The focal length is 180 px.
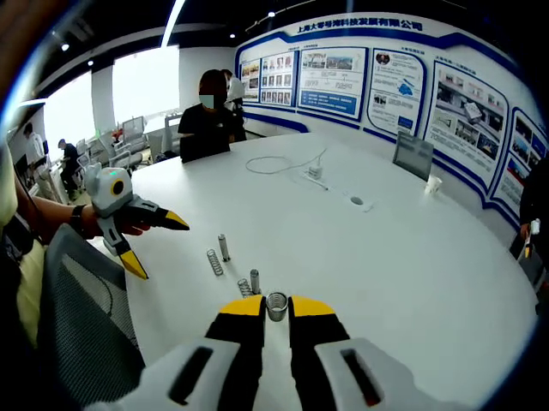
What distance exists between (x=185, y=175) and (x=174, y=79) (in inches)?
161.32

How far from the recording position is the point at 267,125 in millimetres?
3457

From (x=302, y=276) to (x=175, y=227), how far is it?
0.233m

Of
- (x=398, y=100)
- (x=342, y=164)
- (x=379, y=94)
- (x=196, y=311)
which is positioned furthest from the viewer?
(x=379, y=94)

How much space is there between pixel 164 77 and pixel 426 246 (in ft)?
15.580

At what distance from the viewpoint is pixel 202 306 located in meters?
0.233

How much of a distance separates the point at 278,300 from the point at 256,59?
4229 millimetres

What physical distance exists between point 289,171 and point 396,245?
0.421 metres

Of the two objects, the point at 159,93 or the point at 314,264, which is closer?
the point at 314,264

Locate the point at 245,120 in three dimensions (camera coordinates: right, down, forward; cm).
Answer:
(-79.6, -226.1, 404.8)

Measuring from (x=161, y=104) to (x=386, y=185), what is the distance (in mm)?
4449

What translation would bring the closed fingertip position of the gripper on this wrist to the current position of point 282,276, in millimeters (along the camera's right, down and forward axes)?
(4, 49, 165)

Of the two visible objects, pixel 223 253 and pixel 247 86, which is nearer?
pixel 223 253

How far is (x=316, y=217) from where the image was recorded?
0.421 m

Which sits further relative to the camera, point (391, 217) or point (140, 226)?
point (391, 217)

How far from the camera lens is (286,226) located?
0.392 m

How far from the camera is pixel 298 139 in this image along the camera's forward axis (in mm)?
1001

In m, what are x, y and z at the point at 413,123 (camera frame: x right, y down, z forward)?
(1.467, -0.944, 1.365)

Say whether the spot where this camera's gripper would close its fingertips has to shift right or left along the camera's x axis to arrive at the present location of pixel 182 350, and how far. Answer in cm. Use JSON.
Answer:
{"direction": "left", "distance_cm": 4.0}

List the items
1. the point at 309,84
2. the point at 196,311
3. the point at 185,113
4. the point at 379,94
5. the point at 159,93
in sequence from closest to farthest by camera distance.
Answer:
the point at 196,311, the point at 185,113, the point at 379,94, the point at 309,84, the point at 159,93

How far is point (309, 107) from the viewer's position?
244.7 centimetres

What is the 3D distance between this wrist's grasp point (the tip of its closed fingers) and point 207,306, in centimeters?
17.7

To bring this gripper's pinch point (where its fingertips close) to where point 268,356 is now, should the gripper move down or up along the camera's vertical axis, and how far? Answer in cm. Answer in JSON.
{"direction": "down", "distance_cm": 13.0}

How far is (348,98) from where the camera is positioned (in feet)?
6.132

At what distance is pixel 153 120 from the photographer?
251.4 centimetres

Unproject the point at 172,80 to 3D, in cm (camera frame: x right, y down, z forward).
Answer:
(-235.3, -292.6, 274.4)

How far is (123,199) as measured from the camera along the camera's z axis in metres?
0.218
